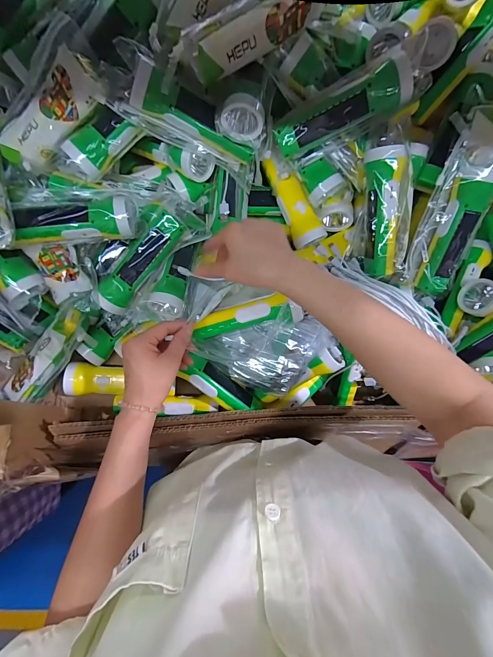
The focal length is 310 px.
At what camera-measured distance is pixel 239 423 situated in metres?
0.42

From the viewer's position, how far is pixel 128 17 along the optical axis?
37.3 centimetres

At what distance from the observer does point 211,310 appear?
41.1cm

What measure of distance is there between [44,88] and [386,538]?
0.57 metres

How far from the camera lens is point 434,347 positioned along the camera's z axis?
282 millimetres

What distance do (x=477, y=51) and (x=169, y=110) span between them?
0.41 metres

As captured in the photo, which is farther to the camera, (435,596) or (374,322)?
(374,322)

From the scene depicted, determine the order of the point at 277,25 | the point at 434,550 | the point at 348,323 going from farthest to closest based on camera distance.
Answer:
the point at 277,25, the point at 348,323, the point at 434,550

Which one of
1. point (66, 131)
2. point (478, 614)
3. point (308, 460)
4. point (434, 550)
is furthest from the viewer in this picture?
point (66, 131)

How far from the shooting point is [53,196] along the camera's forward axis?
41.8cm

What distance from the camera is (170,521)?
0.23 metres

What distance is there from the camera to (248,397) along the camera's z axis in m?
0.48

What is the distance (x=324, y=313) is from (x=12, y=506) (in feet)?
2.09

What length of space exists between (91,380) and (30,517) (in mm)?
336

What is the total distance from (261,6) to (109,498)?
21.10 inches

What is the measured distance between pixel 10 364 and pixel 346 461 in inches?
19.88

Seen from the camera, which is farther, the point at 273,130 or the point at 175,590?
the point at 273,130

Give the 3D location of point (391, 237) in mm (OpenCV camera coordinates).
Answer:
(199, -125, 424)

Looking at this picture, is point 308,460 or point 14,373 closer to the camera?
point 308,460

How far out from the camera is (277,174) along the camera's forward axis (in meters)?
0.46

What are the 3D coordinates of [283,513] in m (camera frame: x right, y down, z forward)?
(0.026, 0.131, 0.218)

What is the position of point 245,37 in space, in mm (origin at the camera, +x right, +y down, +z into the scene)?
(-1, -323, 342)

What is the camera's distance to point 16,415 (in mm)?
406
